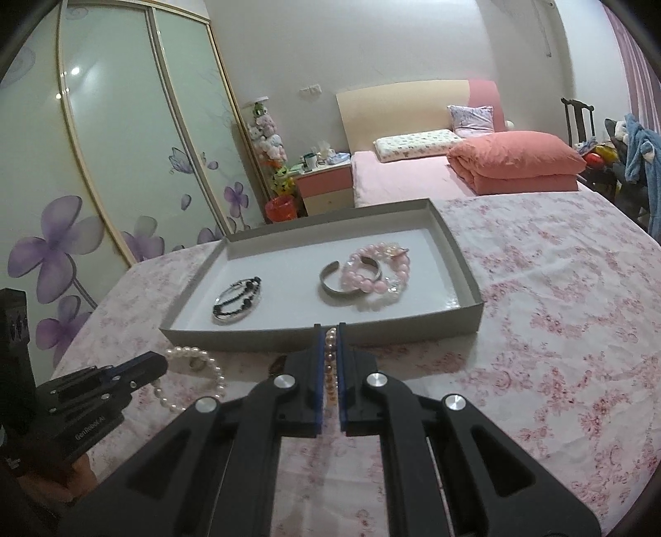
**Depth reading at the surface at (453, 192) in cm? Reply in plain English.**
The surface at (453, 192) has a depth from the camera of 107.5cm.

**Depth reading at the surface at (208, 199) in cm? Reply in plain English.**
The surface at (208, 199) has a depth from the camera of 151.2cm.

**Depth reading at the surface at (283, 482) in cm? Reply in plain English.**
The surface at (283, 482) has a depth from the camera of 12.5cm.

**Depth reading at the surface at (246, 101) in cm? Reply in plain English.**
The surface at (246, 101) has a depth from the camera of 183.5cm.

